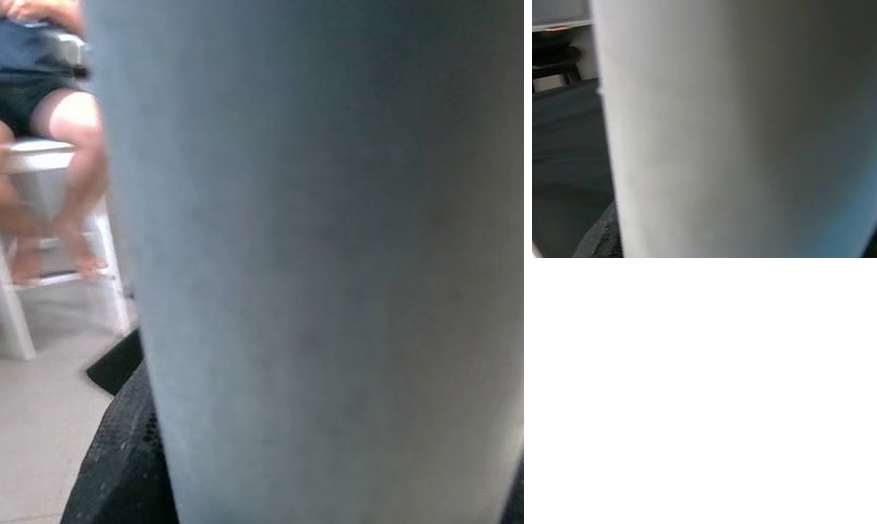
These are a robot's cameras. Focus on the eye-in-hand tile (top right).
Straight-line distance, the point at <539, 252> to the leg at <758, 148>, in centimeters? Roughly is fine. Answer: Around 42 cm
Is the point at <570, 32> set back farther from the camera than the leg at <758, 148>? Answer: Yes
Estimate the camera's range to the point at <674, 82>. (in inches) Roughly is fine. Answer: Around 2 in
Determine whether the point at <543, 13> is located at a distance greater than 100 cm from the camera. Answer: No
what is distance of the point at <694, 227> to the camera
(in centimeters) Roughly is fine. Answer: Around 6 cm
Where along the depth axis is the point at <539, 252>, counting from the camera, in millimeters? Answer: Around 379 mm
